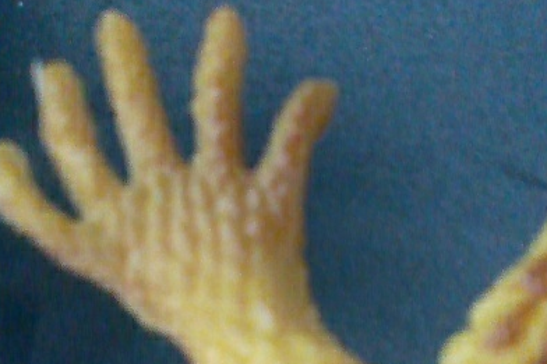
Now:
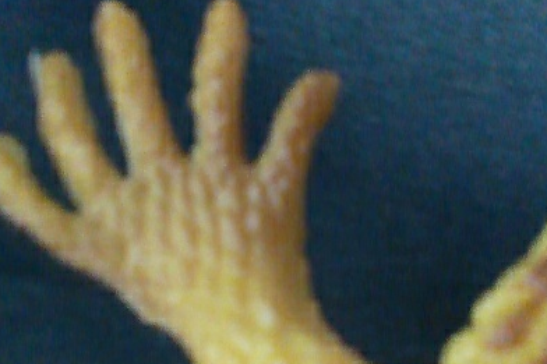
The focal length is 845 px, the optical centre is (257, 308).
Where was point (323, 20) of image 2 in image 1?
out of view
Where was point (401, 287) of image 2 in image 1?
[344, 138]
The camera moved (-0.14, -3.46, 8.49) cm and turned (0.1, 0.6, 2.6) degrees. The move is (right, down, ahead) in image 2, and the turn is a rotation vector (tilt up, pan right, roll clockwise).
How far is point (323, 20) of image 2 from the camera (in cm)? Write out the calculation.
Same point in image 1: out of view, so can't triangulate
Estimated depth ≈ 9.7 cm
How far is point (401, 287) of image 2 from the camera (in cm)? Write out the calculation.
Same point in image 1: (344, 138)
Lens distortion: small
Without the rotation = (344, 138) rotated by (-0.1, -0.6, -2.6) degrees = (327, 136)
Shift in y = 136 − 287 = -151 px
Pixels from centre = 136 − 308 = -172 px
Depth = (focal length × move down − pixels from centre × move ahead) / shift = (845 × (-3.46) − (-172) × 8.49) / (-151) = (-2923.7 − (-1460.28)) / (-151) = -1463.42 / (-151) = 9.7 cm
